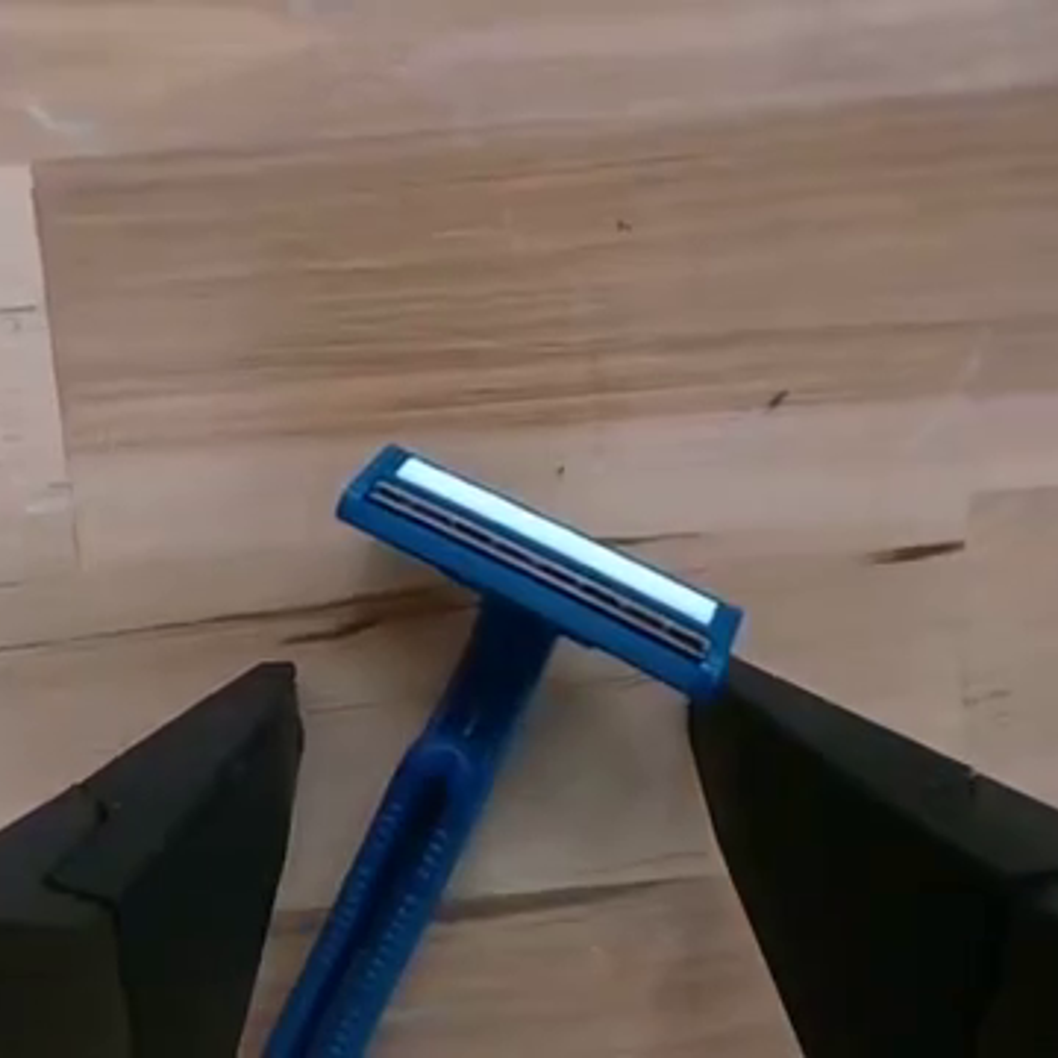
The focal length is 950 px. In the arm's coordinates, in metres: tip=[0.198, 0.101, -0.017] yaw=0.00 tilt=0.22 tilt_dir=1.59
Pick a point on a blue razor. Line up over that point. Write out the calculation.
Blue razor: pixel (471, 692)
Going straight down, the gripper lands at: (506, 690)
Error right in the image ≈ -0.004 m
Error up in the image ≈ 0.000 m
Image right, in the arm's axes = (cos(yaw), sin(yaw)) = (cos(0.00), sin(0.00)) = (1.000, 0.000)
Image up, in the arm's axes = (-sin(yaw), cos(yaw)) = (0.000, 1.000)
Move = error right × image right + error up × image up = -0.004 × (1.000, 0.000) + 0.000 × (0.000, 1.000) = (-0.004, 0.000) m
Target = tip + move = (0.198, 0.101) + (-0.004, 0.000) = (0.194, 0.101) m
Length of the move = √((-0.004)² + 0.000²) = 0.004 m
Lined up already (within 0.02 m)? 0.004 < 0.02, so yes
